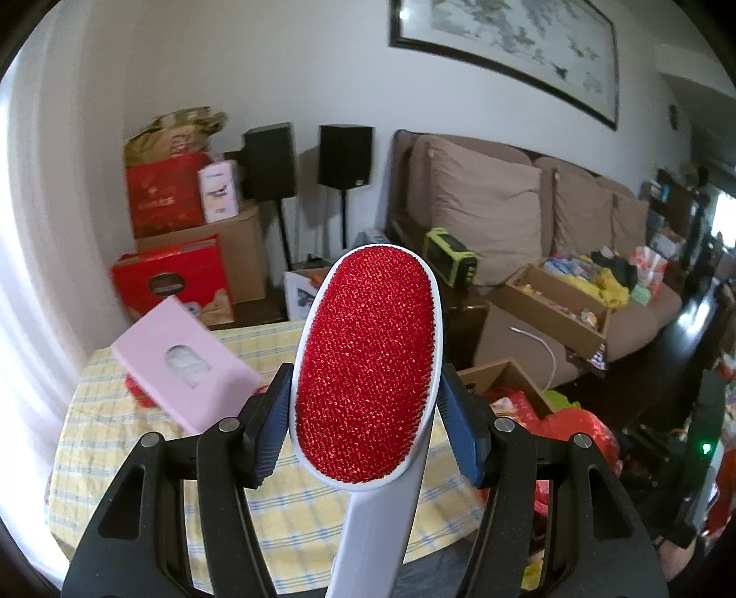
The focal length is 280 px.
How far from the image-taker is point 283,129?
26.63 inches

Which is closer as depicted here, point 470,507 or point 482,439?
point 482,439

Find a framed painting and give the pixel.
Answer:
(506, 46)

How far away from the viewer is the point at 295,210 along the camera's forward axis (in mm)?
1114

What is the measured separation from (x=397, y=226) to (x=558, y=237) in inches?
30.90

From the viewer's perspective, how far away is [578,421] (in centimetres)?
16.6

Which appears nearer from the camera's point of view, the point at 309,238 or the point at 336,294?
the point at 336,294

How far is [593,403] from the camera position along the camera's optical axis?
3.041 ft

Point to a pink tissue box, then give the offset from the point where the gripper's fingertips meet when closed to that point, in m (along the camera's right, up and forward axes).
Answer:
(183,364), offset (-0.220, -0.047, 0.155)

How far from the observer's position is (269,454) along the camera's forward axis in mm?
74

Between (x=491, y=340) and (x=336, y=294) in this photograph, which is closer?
(x=336, y=294)

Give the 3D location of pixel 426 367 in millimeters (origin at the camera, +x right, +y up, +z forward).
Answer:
(22, -26, 100)

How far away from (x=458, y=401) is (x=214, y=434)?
77 millimetres

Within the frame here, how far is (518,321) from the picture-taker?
78.7 cm

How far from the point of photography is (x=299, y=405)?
9.5 cm

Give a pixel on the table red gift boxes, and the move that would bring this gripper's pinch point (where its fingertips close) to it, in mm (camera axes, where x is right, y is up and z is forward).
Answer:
[173, 271], offset (-492, 98, 474)

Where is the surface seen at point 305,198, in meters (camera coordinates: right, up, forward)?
(-0.246, 0.400, 1.096)

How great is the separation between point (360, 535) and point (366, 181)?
102.1cm

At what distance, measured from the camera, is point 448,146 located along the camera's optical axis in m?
0.88

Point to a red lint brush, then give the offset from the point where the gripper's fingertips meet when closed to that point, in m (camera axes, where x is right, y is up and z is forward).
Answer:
(368, 364), offset (0.001, 0.010, -0.029)

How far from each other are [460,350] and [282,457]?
0.46 metres
